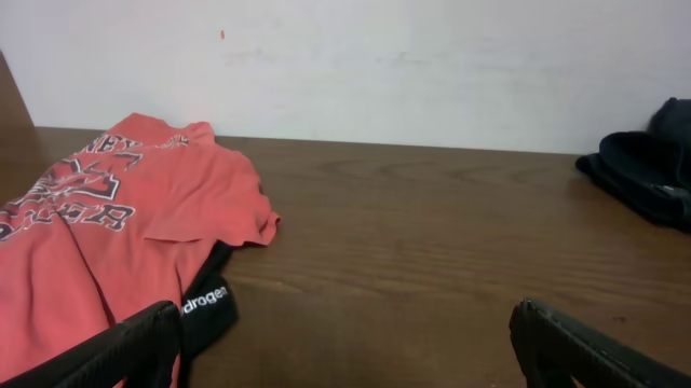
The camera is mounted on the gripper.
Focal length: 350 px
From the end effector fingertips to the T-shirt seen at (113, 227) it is 339 mm.
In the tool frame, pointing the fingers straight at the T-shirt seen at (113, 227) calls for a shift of 232 mm left and 109 mm down.
